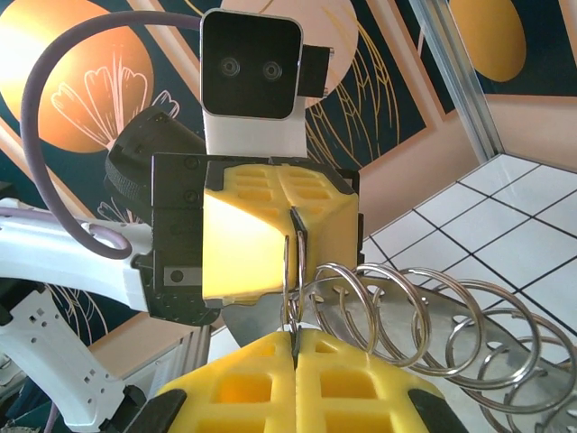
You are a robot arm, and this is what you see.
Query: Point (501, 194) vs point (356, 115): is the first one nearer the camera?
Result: Yes
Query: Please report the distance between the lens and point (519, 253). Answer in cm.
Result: Point (519, 253) lies at roughly 47.1 cm from the camera.
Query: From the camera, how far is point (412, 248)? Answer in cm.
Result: Seen from the camera, point (412, 248) lies at a depth of 61.1 cm.
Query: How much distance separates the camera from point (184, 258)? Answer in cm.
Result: The distance between the lens and point (184, 258) is 16.8 cm.
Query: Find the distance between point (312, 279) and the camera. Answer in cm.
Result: Point (312, 279) lies at roughly 9.2 cm from the camera.
